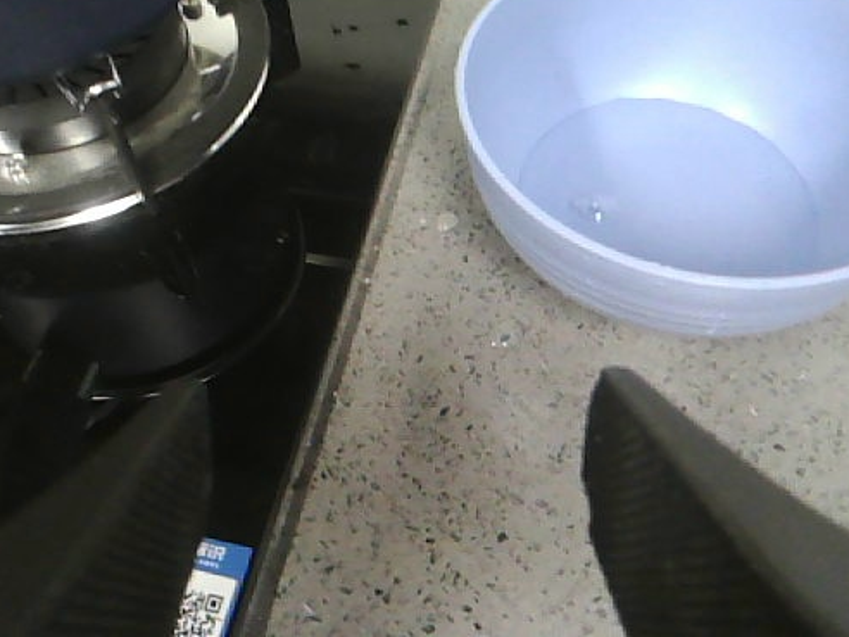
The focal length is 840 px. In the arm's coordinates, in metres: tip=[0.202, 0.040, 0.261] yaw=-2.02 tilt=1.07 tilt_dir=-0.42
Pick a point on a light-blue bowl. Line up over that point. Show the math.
Light-blue bowl: pixel (710, 138)
Spot straight below the gripper: below the picture
Gap right in the picture ≈ 0.113 m
Gap up in the picture ≈ 0.176 m
Picture right, in the arm's axes = (cos(yaw), sin(yaw)) = (cos(-2.02), sin(-2.02)) = (-0.434, -0.901)
Picture up, in the arm's axes = (-sin(yaw), cos(yaw)) = (0.901, -0.434)
Move = gap right · picture right + gap up · picture up = 0.113 · (-0.434, -0.901) + 0.176 · (0.901, -0.434) = (0.110, -0.178) m
Target = tip + move = (0.202, 0.040) + (0.110, -0.178) = (0.312, -0.138) m
Length of the move = √(0.110² + (-0.178)²) = 0.209 m
Lined up to begin with (within 0.02 m)? 0.209 ≥ 0.02, so no
